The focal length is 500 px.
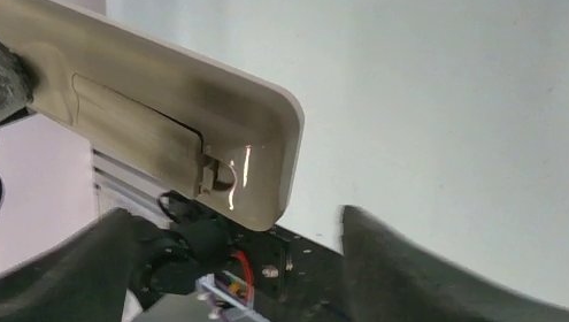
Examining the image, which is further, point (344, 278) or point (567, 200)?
point (344, 278)

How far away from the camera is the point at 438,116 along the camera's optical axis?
0.383m

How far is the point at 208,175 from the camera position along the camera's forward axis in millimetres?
151

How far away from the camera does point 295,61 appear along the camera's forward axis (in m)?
0.461

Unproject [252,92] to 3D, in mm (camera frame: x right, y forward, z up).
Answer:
(-9, 136, 19)

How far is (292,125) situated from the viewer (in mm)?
138

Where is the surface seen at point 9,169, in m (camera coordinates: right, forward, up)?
(-0.393, 0.670, -0.012)

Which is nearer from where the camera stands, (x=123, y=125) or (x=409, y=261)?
(x=409, y=261)

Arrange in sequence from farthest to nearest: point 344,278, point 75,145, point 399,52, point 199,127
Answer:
1. point 75,145
2. point 344,278
3. point 399,52
4. point 199,127

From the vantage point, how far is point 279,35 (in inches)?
18.38

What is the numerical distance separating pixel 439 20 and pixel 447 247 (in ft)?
0.571

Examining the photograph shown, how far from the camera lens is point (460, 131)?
14.77 inches

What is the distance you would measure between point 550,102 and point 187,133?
0.274 m

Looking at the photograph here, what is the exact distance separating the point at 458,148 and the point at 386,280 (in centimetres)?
29.6

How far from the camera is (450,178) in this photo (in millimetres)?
388

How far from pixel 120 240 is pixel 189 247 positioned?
0.405m

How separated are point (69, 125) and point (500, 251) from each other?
31.8 cm

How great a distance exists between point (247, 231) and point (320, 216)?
10.2 centimetres

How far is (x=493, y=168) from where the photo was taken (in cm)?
36.4

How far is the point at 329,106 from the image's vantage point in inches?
17.61

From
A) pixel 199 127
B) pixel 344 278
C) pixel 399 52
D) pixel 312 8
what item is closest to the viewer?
pixel 199 127

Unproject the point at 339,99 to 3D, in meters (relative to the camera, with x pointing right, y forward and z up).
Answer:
(0.047, 0.438, 0.054)

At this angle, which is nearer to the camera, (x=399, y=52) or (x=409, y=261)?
(x=409, y=261)
